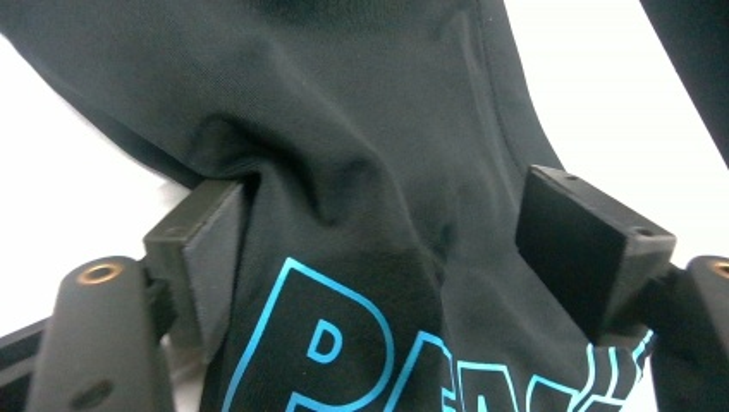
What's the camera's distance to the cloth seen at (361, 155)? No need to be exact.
Around 10 cm.
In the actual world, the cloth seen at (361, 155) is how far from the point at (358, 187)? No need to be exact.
Around 1 cm.
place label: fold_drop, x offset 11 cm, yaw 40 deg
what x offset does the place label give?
11 cm
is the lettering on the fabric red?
No, it's blue
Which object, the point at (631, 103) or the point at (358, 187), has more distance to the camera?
The point at (631, 103).
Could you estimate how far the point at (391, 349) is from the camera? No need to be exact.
Around 9 cm.
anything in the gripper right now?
Fingers are open around black fabric; no clear grip
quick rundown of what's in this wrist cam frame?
Black fabric, probably a garment, lies rumpled on a plain white surface with blue outlined lettering near the bottom of the view. Two dark gripper fingers come in from the left and right, and there's more black material at the top right corner.
